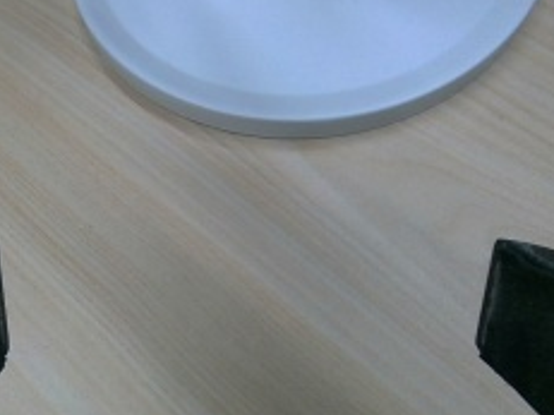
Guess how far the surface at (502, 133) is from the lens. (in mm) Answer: 213 mm
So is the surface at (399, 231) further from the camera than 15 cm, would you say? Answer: Yes
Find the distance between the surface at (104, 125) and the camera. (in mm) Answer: 210 mm
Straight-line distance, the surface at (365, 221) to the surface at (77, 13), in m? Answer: 0.160 m
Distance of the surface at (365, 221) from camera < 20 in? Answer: Yes
